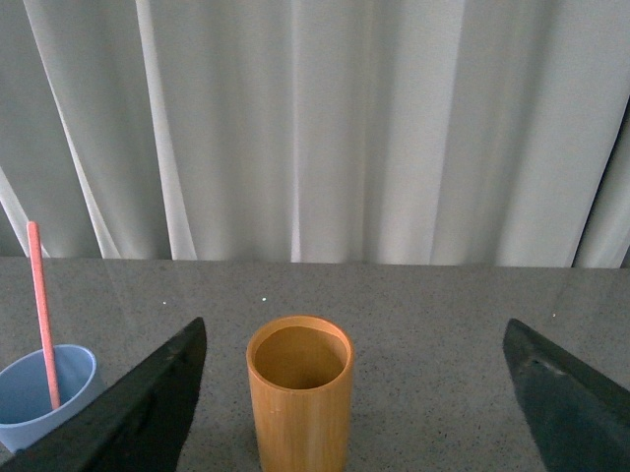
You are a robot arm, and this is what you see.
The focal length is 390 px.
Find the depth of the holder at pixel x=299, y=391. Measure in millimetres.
271 millimetres

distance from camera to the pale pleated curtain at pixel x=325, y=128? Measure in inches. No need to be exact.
21 inches

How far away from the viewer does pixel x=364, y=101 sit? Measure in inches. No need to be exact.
21 inches

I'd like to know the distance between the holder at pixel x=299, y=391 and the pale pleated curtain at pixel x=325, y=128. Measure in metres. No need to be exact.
0.37 metres

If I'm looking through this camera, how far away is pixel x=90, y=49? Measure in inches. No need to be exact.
20 inches

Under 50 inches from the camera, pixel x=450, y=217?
yes

